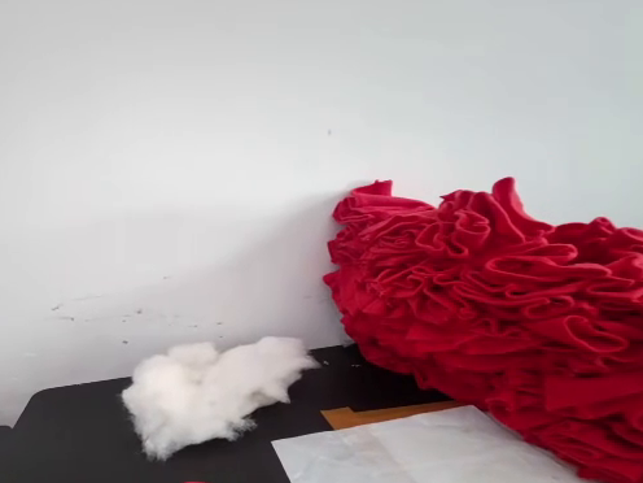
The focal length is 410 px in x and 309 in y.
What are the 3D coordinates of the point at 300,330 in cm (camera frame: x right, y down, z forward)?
(-3.5, 21.9, 76.5)

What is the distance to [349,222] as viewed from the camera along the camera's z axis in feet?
2.306

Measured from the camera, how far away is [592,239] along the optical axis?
1.839 ft

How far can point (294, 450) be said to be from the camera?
1.513 ft

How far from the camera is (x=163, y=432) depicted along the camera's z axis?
1.461 ft

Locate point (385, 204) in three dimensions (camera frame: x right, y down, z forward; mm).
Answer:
(84, -64, 698)

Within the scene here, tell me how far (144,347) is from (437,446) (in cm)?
49.1

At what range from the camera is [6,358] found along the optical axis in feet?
1.832

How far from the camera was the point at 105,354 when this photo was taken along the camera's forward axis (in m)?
0.639

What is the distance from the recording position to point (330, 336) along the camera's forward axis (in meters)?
0.781

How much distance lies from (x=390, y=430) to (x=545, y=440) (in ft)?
0.494

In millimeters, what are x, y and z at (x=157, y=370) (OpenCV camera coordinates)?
(-215, 229, 497)

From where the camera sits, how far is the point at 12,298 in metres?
0.565

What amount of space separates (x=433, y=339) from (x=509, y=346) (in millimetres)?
79

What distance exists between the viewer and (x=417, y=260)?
0.555 meters

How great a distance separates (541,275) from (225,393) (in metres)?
0.379
